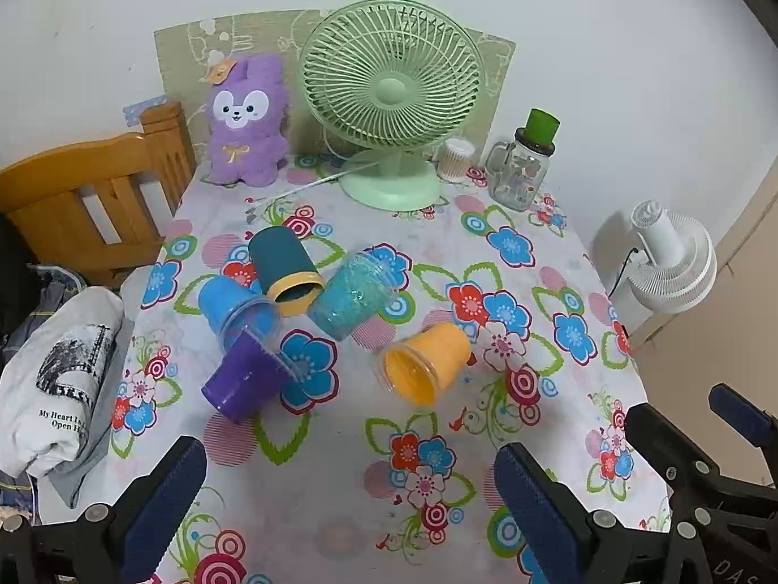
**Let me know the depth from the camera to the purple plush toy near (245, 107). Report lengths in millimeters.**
Around 428 mm.

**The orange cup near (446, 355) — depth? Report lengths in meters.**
Maybe 0.325 m.

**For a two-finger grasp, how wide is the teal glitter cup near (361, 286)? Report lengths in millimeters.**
59 mm wide.

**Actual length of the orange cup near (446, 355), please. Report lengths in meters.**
0.093 m or so.

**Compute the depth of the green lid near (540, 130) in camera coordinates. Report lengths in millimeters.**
I'd estimate 414 mm.

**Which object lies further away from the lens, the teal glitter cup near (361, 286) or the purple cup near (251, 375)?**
I think the teal glitter cup.

